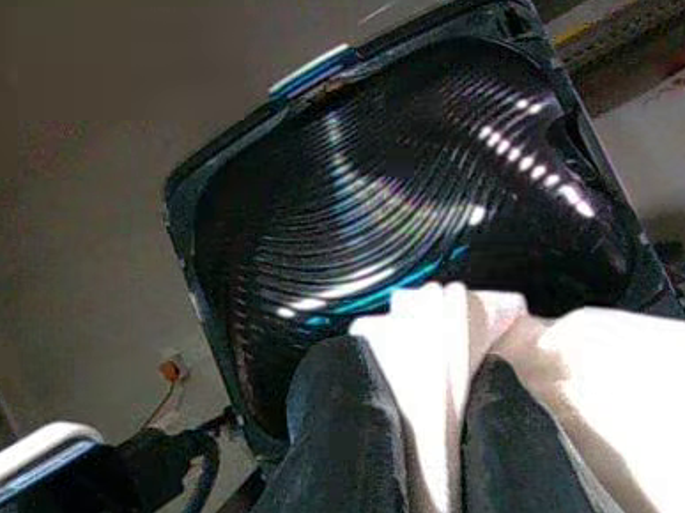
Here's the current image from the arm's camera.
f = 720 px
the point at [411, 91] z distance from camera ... 73.5 centimeters.
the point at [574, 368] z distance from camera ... 9.7 centimeters.
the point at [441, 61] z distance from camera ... 72.7 centimeters.
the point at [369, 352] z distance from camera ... 8.6 centimeters.
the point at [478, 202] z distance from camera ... 70.6 centimeters.
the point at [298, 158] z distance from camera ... 76.3 centimeters.
